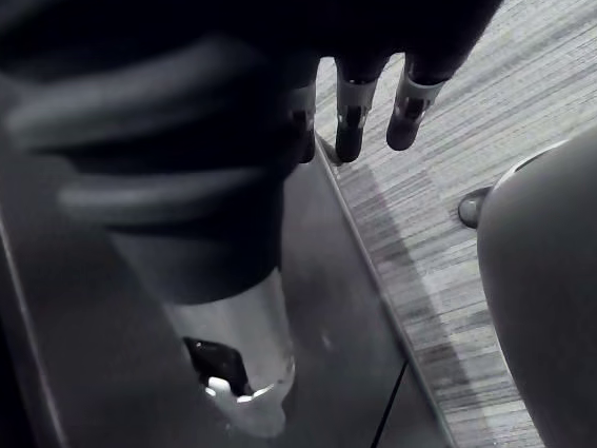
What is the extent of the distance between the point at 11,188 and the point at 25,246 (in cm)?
1.8

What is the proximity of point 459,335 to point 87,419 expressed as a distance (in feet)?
1.93

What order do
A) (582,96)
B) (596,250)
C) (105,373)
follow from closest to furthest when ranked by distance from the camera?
(105,373) < (596,250) < (582,96)

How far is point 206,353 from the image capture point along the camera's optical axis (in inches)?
2.60

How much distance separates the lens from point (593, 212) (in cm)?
9.9

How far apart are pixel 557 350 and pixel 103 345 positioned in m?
0.17

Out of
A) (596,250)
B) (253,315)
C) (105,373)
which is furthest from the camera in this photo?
(596,250)

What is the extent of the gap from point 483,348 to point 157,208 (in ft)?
2.03

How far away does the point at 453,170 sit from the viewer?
1.811 feet

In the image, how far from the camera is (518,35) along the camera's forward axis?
50.9 cm

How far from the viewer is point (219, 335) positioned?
0.207 ft

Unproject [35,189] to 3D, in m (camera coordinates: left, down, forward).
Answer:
(0.079, -0.011, 0.095)

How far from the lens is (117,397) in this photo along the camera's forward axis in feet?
0.28

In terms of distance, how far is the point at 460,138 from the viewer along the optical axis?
0.55 meters

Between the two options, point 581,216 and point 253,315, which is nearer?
point 253,315

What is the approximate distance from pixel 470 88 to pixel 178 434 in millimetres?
629

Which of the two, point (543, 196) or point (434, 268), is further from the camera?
point (434, 268)

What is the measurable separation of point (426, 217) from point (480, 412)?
34.5 centimetres

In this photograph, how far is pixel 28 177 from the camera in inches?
3.76

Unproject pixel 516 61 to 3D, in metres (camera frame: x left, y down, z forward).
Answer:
(-0.351, -0.261, 0.510)

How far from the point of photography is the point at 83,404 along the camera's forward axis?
0.262ft

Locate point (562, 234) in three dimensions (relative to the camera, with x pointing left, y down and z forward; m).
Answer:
(-0.105, 0.004, 0.124)

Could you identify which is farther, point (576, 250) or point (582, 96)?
point (582, 96)
